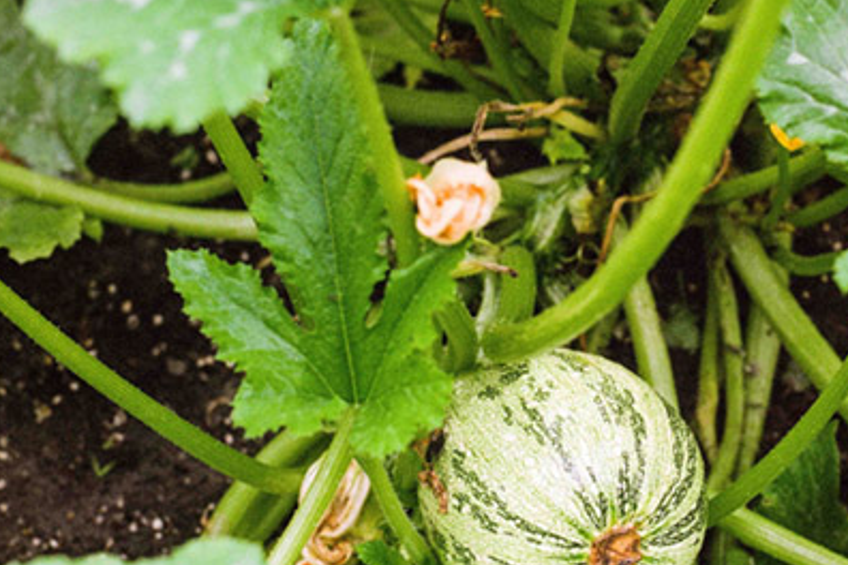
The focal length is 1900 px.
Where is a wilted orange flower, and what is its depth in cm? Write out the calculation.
Location: (452, 200)
Edges: (416, 225), (491, 174)
Span in pixels = √((491 - 416)² + (225 - 174)²) = 91 px
Real span ≈ 3.6 cm
Distance from the camera = focal length · real span / span in pixels = 1900 · 3.6 / 91 = 75.2 cm
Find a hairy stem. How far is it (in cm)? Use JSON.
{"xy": [686, 159], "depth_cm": 65.6}
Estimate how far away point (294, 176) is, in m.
0.79
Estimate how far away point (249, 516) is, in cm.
103.9
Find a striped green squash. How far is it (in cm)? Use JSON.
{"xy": [564, 495], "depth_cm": 86.7}
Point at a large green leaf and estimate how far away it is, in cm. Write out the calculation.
Location: (324, 277)
Edges: (298, 28), (362, 448)
Span in pixels = √((362 - 298)² + (448 - 28)²) = 425 px
Real span ≈ 17.8 cm
Distance from the camera = focal length · real span / span in pixels = 1900 · 17.8 / 425 = 79.6 cm
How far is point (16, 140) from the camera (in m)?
1.12
